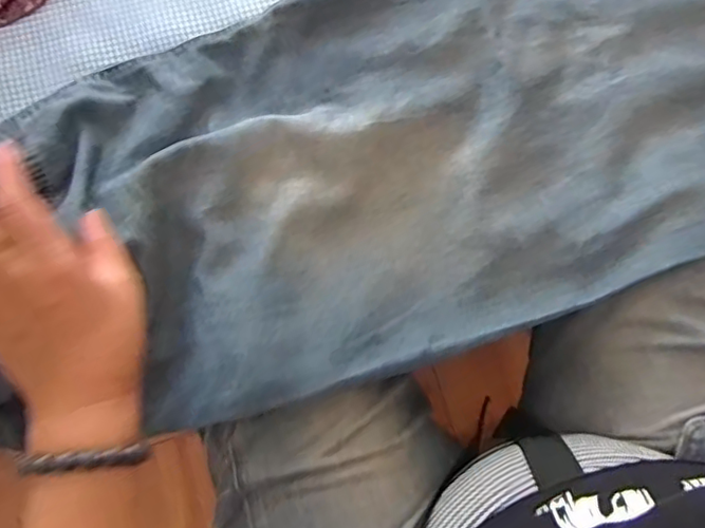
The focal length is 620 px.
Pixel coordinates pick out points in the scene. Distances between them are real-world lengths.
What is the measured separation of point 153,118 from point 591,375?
0.392 metres

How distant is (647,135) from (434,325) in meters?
0.225

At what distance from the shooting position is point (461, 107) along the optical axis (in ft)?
1.529

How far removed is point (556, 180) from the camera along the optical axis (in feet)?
1.538

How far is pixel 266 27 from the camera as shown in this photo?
0.470 m

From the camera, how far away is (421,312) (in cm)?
46.6

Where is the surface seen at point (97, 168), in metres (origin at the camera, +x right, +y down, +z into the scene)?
(-0.181, -0.071, 0.451)

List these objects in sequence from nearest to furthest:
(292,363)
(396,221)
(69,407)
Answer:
(69,407) < (292,363) < (396,221)

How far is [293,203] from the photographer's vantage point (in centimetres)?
45.0

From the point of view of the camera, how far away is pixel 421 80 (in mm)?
471

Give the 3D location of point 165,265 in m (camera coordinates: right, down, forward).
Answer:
(-0.132, -0.002, 0.459)

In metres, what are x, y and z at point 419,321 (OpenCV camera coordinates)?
(0.051, 0.040, 0.464)

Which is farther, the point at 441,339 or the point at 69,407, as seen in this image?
the point at 441,339

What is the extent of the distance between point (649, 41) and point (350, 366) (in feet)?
1.165

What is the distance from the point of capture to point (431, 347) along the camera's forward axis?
0.455 metres

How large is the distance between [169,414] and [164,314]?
0.222 feet

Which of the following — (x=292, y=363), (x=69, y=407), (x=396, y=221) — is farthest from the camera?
(x=396, y=221)

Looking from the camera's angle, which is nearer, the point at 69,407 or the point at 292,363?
the point at 69,407

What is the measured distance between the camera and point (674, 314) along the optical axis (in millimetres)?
444

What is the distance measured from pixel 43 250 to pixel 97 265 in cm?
3.2

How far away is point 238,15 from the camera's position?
1.638 feet

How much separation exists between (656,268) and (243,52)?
35.7 centimetres
